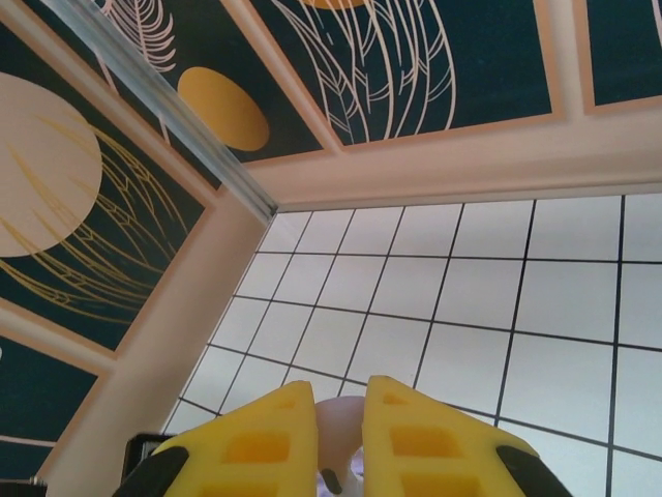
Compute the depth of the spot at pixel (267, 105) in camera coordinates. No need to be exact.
Around 26 inches.
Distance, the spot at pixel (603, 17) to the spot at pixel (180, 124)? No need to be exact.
It comes to 25 inches.
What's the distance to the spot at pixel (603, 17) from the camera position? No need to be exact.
It's 15 inches away.
